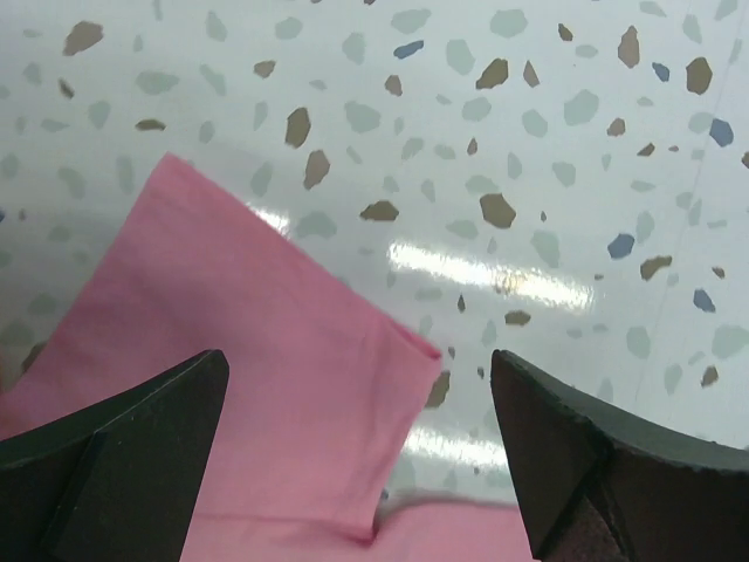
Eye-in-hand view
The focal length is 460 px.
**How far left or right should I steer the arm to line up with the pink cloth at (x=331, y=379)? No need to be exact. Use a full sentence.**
In the left-right direction, the pink cloth is displaced from the claw by 0.02 m to the left.

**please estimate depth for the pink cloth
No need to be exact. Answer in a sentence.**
The distance from the camera to the pink cloth comes out to 0.24 m.

